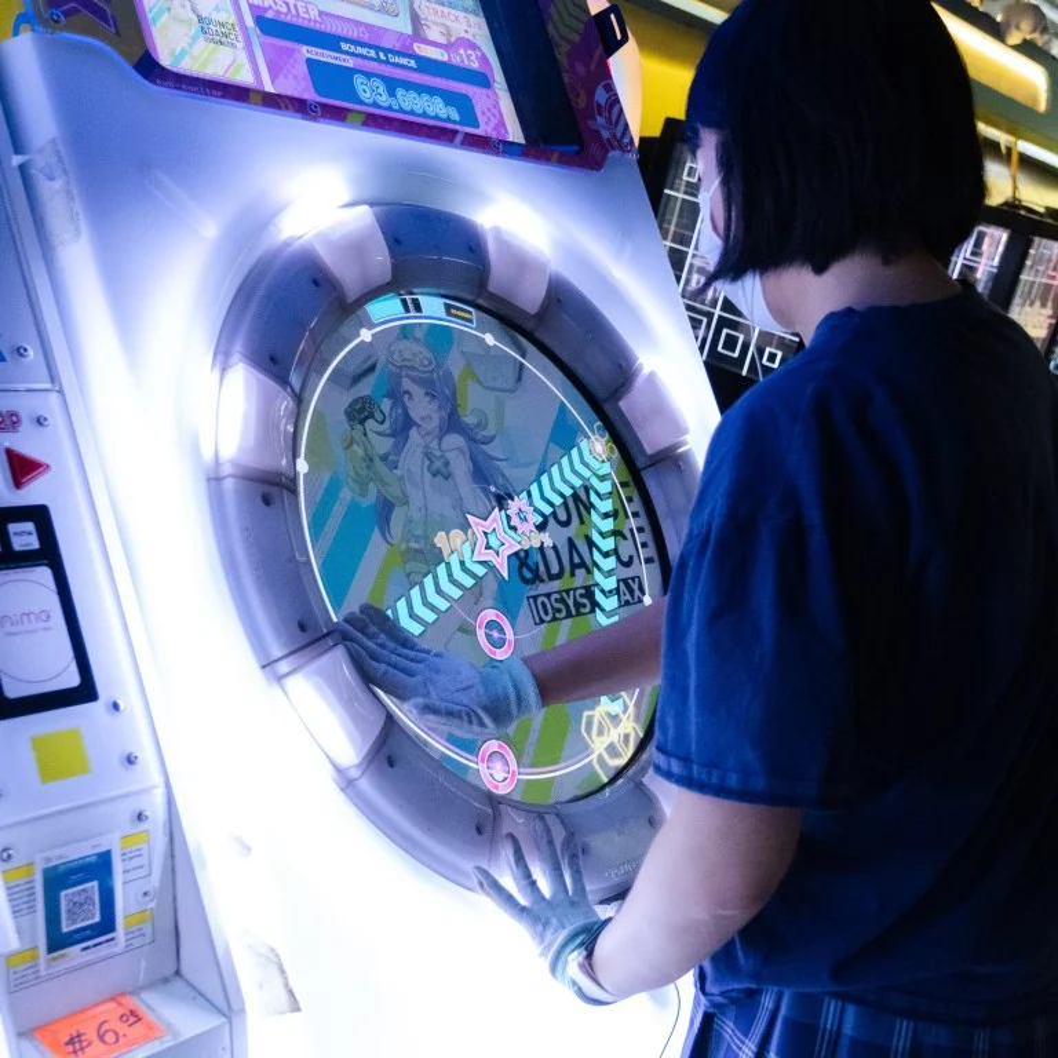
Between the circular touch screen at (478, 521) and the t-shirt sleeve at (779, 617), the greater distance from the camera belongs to the circular touch screen.
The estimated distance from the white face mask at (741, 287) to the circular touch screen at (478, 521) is one foot.
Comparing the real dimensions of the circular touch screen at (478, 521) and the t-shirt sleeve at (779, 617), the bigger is the circular touch screen.
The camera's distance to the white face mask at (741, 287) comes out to five feet.
